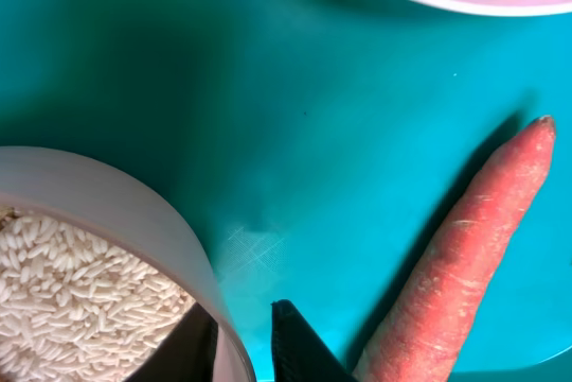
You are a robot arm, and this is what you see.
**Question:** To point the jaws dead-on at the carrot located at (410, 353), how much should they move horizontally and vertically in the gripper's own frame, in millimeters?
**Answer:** Right: 57 millimeters, down: 29 millimeters

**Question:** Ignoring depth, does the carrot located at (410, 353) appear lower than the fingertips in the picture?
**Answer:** Yes

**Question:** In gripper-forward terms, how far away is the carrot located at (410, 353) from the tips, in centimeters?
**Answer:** Approximately 1.0 centimeters

